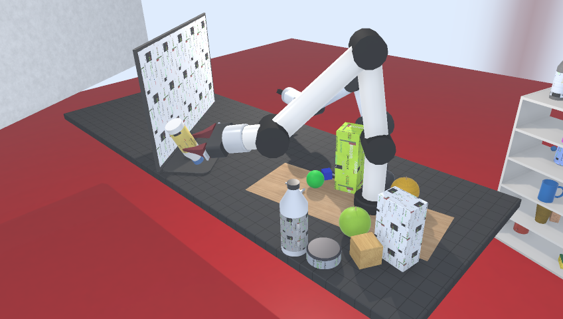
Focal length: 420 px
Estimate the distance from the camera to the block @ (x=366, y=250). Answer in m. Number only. 0.96
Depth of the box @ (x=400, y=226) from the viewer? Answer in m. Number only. 0.93
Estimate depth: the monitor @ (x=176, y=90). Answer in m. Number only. 1.30
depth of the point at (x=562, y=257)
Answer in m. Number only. 2.12
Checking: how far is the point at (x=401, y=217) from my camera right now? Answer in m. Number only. 0.92
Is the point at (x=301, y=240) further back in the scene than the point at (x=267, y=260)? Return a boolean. False
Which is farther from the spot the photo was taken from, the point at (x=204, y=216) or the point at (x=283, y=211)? point at (x=204, y=216)
